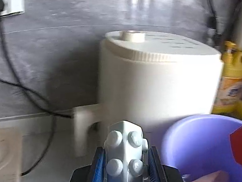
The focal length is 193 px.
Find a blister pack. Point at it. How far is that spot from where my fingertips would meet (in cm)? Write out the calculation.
Where the fingertips would meet: at (124, 154), depth ≈ 13.1 cm
Blister pack: at (125, 157), depth ≈ 10.5 cm
Forward = object depth - fingertip depth = 10.5 - 13.1 = -2.6 cm
Right of the fingertips ≈ 0.1 cm
Down from the fingertips ≈ -0.5 cm
Distance = √(forward² + right² + down²) = √((-2.6)² + 0.1² + (-0.5)²) = 2.6 cm
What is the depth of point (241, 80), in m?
0.543
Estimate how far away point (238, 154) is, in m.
0.127
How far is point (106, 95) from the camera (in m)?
0.323
